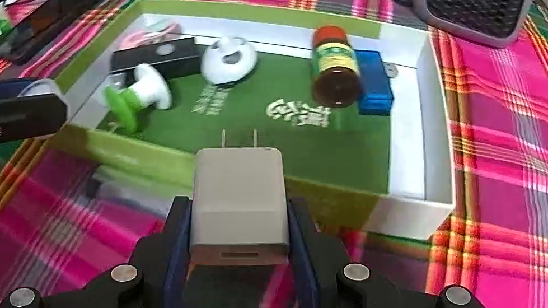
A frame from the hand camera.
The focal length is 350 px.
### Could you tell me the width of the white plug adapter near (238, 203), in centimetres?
about 3.1 centimetres

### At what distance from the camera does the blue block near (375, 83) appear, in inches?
about 8.2 inches

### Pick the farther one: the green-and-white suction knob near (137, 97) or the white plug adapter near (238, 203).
the green-and-white suction knob

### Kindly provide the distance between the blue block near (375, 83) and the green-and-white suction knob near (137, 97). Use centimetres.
about 15.0 centimetres

